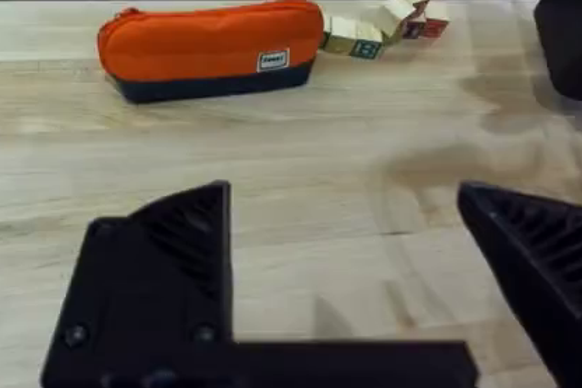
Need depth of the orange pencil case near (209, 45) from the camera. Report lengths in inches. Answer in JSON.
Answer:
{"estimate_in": 19.5}
